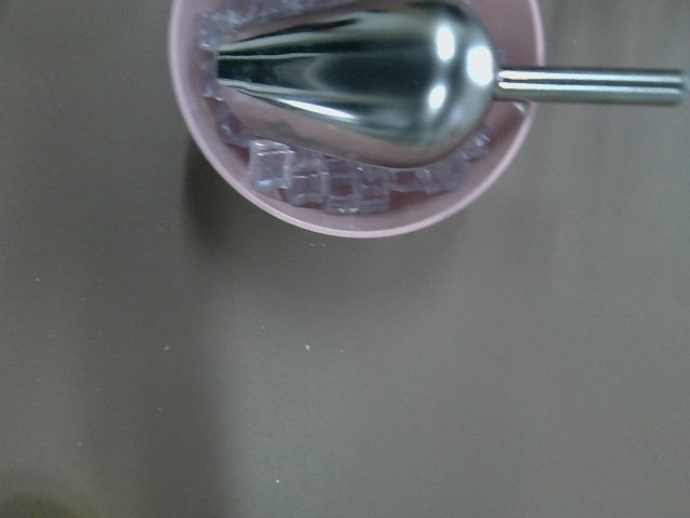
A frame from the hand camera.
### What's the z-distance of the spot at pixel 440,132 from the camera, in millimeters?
266mm.

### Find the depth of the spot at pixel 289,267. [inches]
Roughly 14.1in.

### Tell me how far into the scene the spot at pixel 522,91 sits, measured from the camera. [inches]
Maybe 10.3in.

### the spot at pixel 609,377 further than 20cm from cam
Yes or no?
yes

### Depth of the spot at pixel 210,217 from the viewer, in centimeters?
About 35.1cm from the camera.

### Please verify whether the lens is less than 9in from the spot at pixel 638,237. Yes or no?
no

